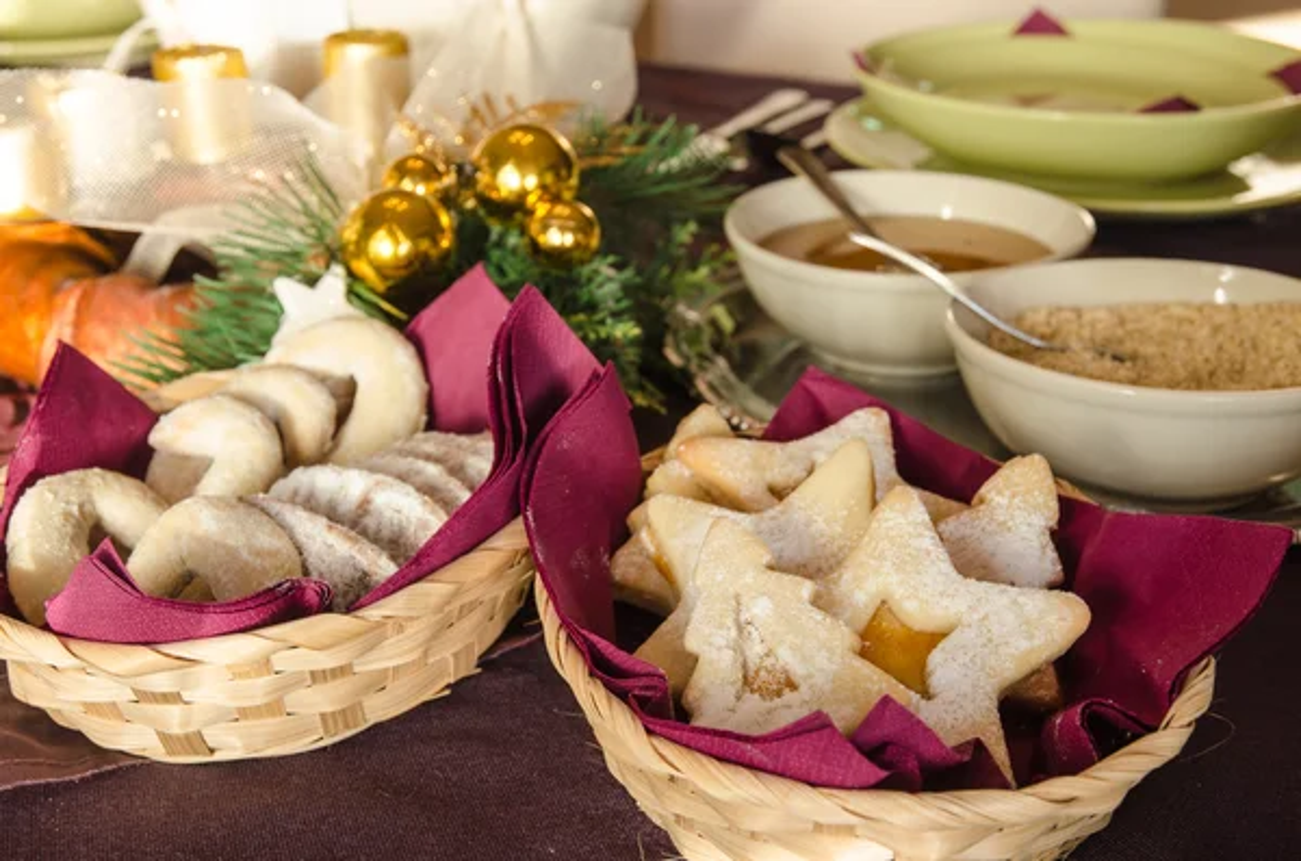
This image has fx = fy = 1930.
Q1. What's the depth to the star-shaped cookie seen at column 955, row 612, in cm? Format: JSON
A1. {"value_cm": 60.5}

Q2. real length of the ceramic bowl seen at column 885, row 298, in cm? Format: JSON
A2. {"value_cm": 15.0}

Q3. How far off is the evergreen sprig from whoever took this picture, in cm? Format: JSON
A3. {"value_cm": 84.8}

